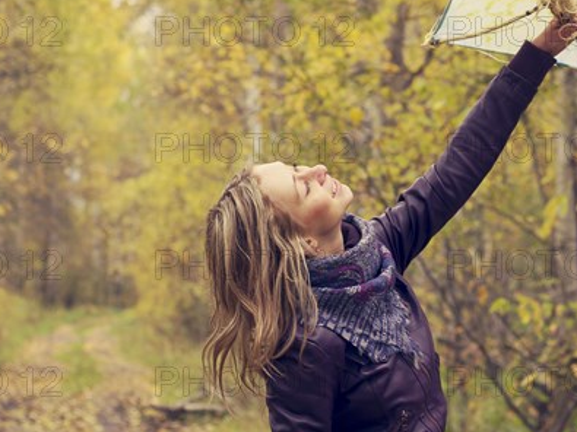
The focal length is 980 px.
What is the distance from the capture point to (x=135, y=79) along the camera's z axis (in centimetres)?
2545

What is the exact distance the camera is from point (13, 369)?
1291 cm

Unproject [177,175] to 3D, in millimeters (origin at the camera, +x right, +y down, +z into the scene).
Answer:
(-1517, -550, 13427)

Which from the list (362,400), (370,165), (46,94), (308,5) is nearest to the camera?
(362,400)

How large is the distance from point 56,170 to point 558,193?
58.6ft

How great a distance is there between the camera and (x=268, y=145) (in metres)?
7.43

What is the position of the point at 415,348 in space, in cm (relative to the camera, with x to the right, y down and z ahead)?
(34, 35, 263)

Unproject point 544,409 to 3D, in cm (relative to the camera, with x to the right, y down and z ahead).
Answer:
(159, 120, 611)

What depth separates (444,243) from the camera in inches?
275

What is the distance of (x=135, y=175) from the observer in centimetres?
2791

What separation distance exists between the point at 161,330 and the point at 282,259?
1308 cm

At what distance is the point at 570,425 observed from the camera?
19.4ft

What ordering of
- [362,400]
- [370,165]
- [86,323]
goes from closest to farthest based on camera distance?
[362,400] < [370,165] < [86,323]

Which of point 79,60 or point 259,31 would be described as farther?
point 79,60

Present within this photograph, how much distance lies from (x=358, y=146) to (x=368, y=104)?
2301 millimetres

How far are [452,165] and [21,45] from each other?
1220 centimetres

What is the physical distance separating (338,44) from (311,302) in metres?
4.66

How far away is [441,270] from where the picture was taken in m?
6.77

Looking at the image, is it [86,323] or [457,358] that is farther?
[86,323]

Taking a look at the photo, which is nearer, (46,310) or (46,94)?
(46,94)

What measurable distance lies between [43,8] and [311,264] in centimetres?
1196

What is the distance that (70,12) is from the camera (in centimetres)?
1432

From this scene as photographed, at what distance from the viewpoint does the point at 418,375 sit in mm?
2611
